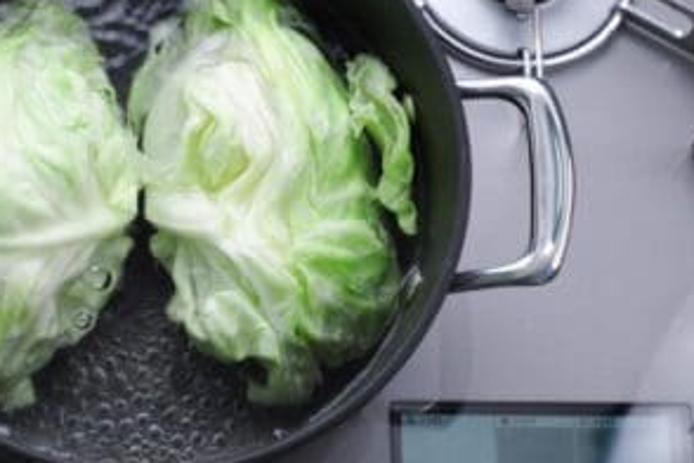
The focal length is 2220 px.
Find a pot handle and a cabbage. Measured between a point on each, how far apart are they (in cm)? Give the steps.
Pot handle: pixel (541, 185), depth ≈ 89.3 cm
Cabbage: pixel (270, 185), depth ≈ 89.6 cm
Offset in the image plane ≈ 10.9 cm
Depth offset = 89.6 − 89.3 = 0.3 cm
Distance = √(offset in the image plane² + depth offset²) = √(10.9² + 0.3²) = 10.9 cm
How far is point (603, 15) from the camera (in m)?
0.952
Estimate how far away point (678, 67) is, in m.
0.957
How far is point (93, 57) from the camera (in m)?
0.937
